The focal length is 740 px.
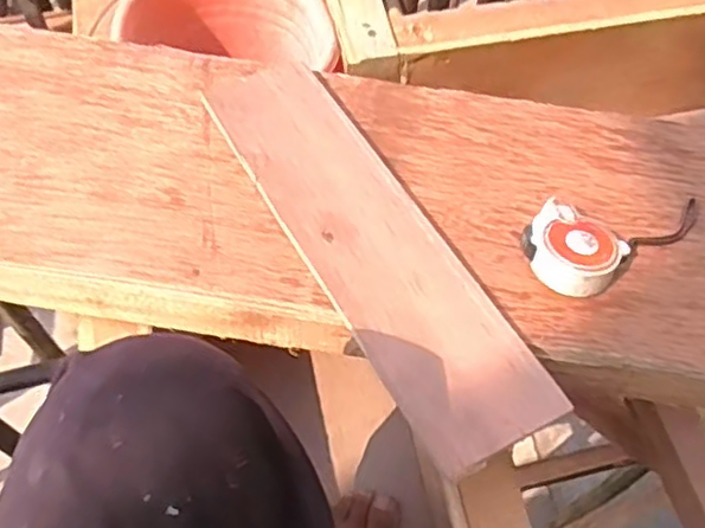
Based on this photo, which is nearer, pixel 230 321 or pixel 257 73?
pixel 230 321

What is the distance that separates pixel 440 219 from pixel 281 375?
270 mm

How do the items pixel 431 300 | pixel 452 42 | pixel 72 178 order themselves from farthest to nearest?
pixel 452 42 → pixel 72 178 → pixel 431 300

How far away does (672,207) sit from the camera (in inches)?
24.39

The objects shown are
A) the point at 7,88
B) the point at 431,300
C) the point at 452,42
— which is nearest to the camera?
the point at 431,300

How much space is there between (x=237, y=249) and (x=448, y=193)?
18.2 cm

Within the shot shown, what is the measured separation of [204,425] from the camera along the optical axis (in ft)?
1.031

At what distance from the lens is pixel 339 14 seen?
79.8 cm

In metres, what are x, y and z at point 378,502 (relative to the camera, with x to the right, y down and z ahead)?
(0.025, 0.232, 0.713)

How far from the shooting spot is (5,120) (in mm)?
658

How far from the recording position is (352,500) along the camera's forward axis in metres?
0.714

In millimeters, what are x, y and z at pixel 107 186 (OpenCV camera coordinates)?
(-202, -64, 615)

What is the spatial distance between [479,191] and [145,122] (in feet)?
0.989

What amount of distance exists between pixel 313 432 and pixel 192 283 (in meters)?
0.267

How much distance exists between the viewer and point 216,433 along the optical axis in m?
0.315

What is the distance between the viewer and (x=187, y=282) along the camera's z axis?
56.2 cm

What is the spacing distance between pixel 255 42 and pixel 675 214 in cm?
55.7

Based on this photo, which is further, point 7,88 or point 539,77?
point 539,77

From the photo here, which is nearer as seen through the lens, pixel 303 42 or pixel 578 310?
pixel 578 310

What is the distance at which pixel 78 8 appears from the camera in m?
0.818

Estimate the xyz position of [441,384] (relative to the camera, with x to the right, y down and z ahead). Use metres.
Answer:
(0.061, 0.082, 0.501)

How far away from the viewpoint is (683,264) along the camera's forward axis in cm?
58.5

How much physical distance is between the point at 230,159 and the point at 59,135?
5.94 inches
